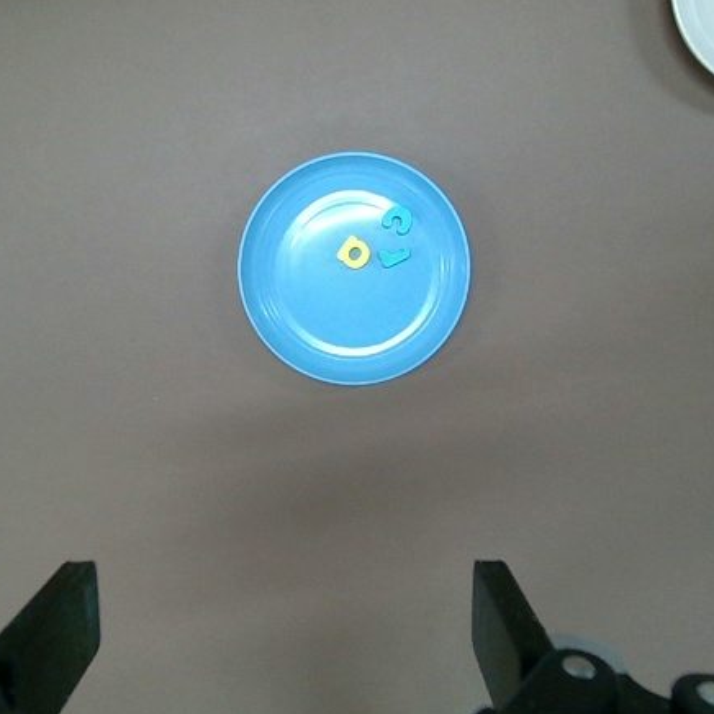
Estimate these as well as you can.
To bring the jaws onto the blue plate @ (x=352, y=253) vertically in the wrist view, the gripper should travel 9.9 centimetres up.
Ignoring sideways offset, the blue plate @ (x=352, y=253) is ahead of the fingertips along the gripper's axis by 40.2 centimetres.
Laterally, the blue plate @ (x=352, y=253) lies away from the gripper tips by 3.2 centimetres right.
